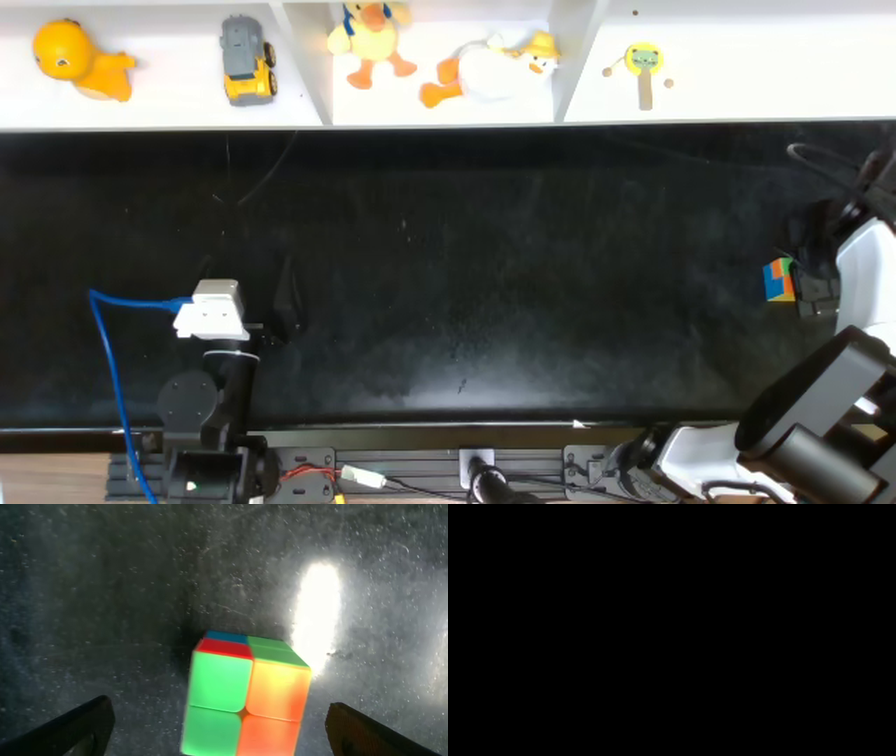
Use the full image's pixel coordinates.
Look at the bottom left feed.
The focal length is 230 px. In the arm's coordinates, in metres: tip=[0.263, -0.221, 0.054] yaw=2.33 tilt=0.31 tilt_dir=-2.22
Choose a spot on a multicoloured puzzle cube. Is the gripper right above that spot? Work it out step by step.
Multicoloured puzzle cube: at (245, 694)
Going straight down, the gripper lands at: (223, 701)
Error right in the image: about 0.009 m
Error up in the image: about 0.004 m
Image right, in the arm's axes = (cos(yaw), sin(yaw)) = (cos(2.33), sin(2.33)) = (-0.688, 0.725)
Image up, in the arm's axes = (-sin(yaw), cos(yaw)) = (-0.725, -0.688)
Move = error right * image right + error up * image up = 0.009 * (-0.688, 0.725) + 0.004 * (-0.725, -0.688) = (-0.009, 0.004) m
New position = tip + move = (0.263, -0.221) + (-0.009, 0.004) = (0.254, -0.217) m
Distance to move = sqrt((-0.009)^2 + 0.004^2) = 0.010 m
Lined up (within 0.02 m)? 0.010 < 0.02, so yes
